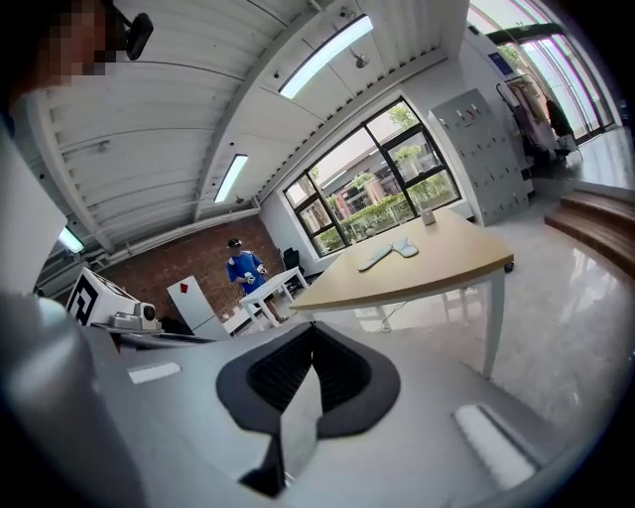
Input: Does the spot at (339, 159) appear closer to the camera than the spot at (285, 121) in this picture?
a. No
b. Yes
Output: a.
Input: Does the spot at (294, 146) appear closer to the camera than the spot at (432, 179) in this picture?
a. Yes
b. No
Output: b.
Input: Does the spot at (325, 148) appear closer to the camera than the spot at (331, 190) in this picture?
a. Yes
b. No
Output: a.
